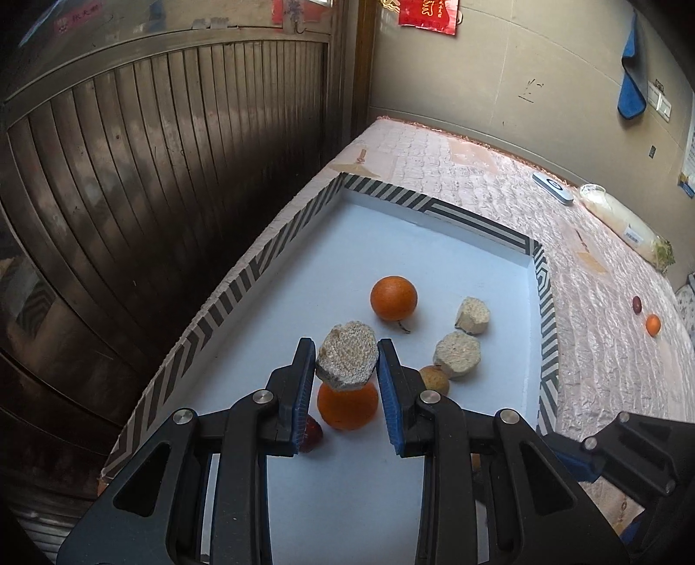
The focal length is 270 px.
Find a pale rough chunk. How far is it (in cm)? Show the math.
Pixel: (346, 360)
Edges: (323, 342), (373, 370)
Span in pixels = sqrt((373 - 323)^2 + (370 - 342)^2) = 57 px
Actual span: about 2.4 cm
Distance from the camera = focal length * actual span / span in pixels = 270 * 2.4 / 57 = 11.4 cm
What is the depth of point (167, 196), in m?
0.234
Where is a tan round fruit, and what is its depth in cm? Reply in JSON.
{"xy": [433, 375], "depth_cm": 14.5}
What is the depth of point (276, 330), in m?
0.183
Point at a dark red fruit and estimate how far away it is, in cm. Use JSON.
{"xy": [312, 434], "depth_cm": 12.5}
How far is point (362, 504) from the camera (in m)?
0.112
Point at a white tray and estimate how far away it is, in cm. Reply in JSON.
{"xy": [343, 503], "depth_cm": 11.3}
